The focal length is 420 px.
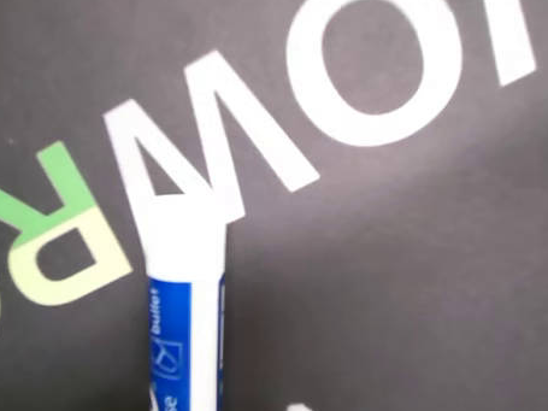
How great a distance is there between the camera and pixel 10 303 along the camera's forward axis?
0.380 ft

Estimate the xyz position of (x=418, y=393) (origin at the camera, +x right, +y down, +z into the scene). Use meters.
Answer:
(0.038, 0.049, 0.109)

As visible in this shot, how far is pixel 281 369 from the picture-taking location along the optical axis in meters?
0.11

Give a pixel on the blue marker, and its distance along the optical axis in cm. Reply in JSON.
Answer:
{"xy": [181, 345], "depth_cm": 9.3}

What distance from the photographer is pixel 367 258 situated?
106mm

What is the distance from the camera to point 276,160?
0.10 meters

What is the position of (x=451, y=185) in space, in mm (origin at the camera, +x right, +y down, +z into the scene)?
(42, -5, 102)

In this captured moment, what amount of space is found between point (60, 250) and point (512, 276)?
117 millimetres

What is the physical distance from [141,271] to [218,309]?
2.8 centimetres

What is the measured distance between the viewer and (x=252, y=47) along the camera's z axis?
103mm

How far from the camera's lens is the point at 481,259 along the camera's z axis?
10.4 centimetres

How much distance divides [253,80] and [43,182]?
0.203 feet

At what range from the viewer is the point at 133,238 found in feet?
0.36

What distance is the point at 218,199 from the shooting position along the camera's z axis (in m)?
0.11

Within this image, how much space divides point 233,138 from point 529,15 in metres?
0.07
